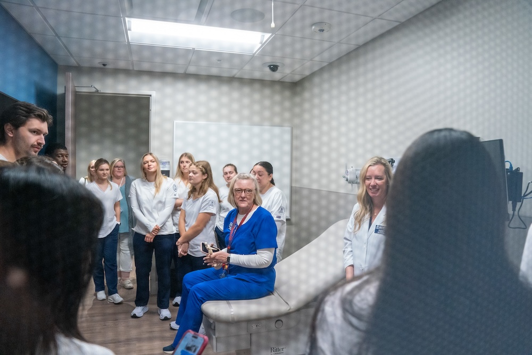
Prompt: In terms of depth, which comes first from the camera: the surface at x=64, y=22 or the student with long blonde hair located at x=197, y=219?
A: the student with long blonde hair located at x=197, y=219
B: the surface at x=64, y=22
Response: B: the surface at x=64, y=22

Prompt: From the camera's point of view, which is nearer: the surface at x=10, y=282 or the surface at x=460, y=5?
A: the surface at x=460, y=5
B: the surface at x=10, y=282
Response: B: the surface at x=10, y=282

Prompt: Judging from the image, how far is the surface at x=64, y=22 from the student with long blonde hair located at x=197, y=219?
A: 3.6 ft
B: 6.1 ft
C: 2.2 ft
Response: B: 6.1 ft

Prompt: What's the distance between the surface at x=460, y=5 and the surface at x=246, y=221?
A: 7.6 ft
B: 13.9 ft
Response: A: 7.6 ft

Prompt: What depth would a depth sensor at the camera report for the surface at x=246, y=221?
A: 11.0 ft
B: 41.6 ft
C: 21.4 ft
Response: A: 11.0 ft

